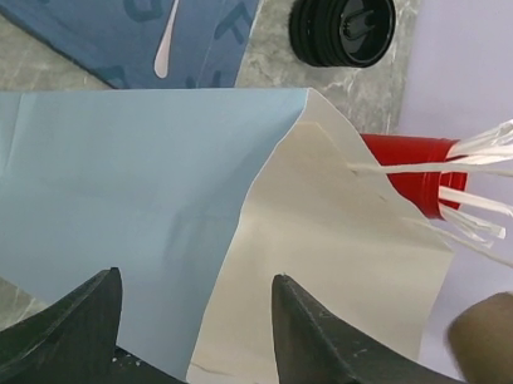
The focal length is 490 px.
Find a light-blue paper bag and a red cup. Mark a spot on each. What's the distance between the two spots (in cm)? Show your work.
Light-blue paper bag: at (206, 192), depth ≈ 18.4 cm
Red cup: at (394, 151), depth ≈ 65.0 cm
Offset across the image ≈ 25.5 cm
Depth offset = 65.0 − 18.4 = 46.6 cm
Straight-line distance = √(offset across the image² + depth offset²) = √(25.5² + 46.6²) = 53.1 cm
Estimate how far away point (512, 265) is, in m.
0.73
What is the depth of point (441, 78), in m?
0.82
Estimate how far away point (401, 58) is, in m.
0.80
